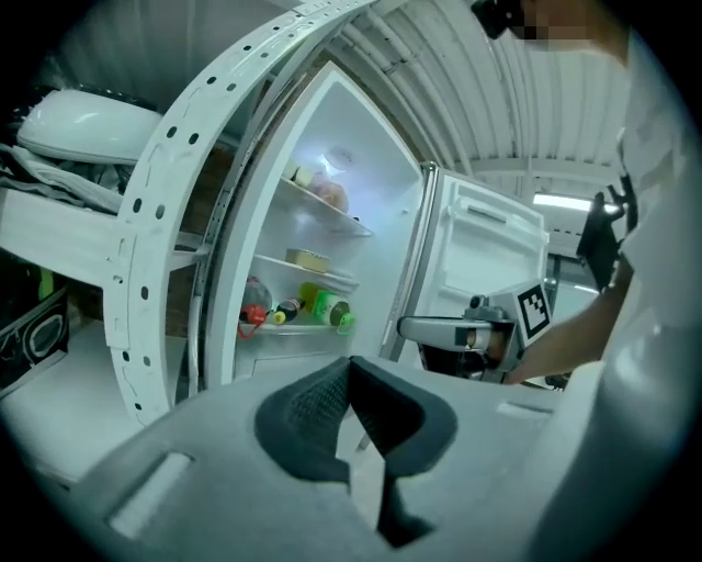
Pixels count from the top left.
point (x=438, y=138) vs point (x=221, y=201) nearer camera: Point (x=221, y=201)
point (x=312, y=149) range from camera: 483 millimeters
point (x=279, y=201) camera depth: 537 millimeters
closer to camera (point (x=399, y=214) vs point (x=233, y=295)): Point (x=233, y=295)
3D dist point (x=221, y=201) to point (x=233, y=295): 515 millimeters
point (x=225, y=173) camera depth: 520 millimeters
